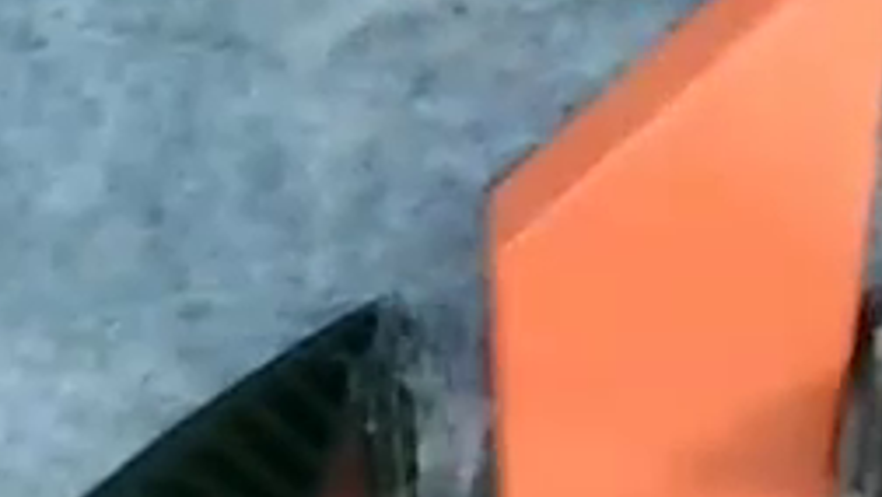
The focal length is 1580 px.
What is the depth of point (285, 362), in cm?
11.4
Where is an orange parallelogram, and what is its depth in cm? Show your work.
Position in the image: (680, 246)
Endpoints: (490, 277), (855, 318)
Size in the image = sqrt((855 - 490)^2 + (318 - 277)^2) = 367 px
True size: about 2.7 cm
Depth = focal length * true size / size in the image = 1580 * 2.7 / 367 = 11.6 cm
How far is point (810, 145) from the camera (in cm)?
10.6
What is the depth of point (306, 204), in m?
0.114
